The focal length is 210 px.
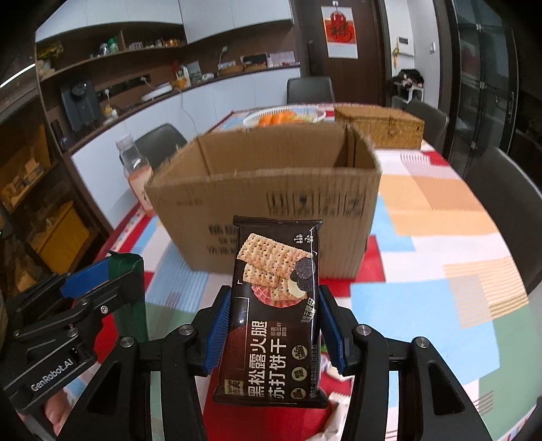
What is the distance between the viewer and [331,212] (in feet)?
0.563

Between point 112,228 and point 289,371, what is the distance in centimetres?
113.4

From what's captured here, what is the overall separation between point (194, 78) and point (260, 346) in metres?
2.495

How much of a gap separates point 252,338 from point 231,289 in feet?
0.100

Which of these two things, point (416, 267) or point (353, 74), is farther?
point (353, 74)

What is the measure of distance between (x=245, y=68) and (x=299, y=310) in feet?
7.242

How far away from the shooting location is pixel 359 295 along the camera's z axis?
223 millimetres

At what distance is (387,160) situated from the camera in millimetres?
448

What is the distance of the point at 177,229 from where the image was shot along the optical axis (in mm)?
225

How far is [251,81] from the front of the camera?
1.650m

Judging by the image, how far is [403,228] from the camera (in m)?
0.287

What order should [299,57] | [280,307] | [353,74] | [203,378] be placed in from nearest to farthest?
[280,307]
[203,378]
[299,57]
[353,74]

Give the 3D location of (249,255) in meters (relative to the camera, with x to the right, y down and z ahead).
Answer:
(-0.013, 0.021, 0.123)

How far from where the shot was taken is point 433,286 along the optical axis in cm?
20.4

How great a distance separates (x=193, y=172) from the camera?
0.290 metres

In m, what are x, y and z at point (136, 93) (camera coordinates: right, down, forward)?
(-1.147, -1.103, 1.264)

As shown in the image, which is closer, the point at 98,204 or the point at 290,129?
the point at 290,129
